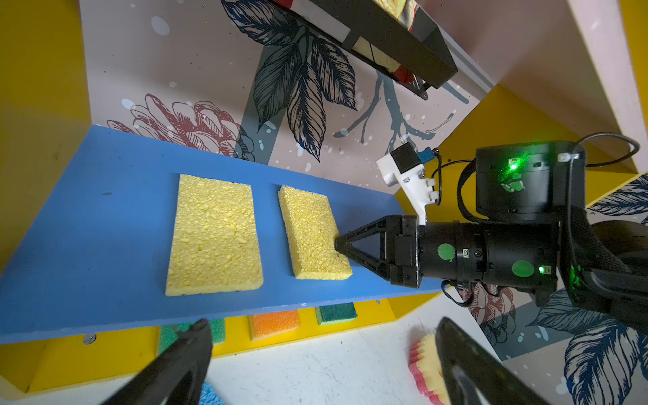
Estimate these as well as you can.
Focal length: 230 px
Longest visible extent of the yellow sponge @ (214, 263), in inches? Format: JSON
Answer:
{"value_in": 5}
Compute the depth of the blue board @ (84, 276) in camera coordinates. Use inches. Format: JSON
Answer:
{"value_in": 6}
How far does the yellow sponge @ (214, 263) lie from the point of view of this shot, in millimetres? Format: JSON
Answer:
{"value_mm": 201}
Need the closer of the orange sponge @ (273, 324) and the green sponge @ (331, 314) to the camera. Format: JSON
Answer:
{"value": "orange sponge"}
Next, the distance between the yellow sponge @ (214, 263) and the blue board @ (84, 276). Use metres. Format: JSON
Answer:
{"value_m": 0.09}
